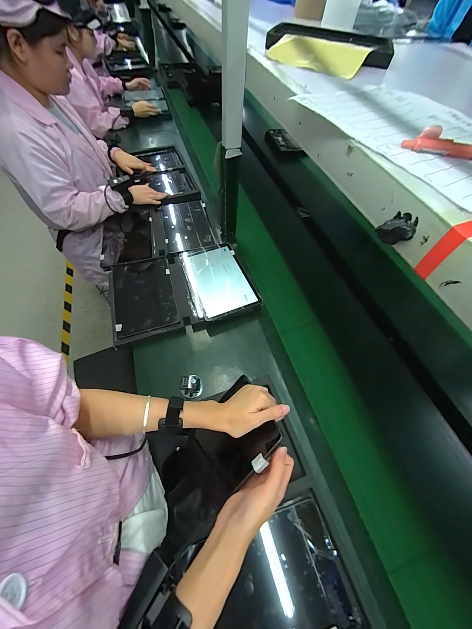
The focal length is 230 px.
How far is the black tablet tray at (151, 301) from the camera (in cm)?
66.4
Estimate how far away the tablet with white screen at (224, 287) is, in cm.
69.1
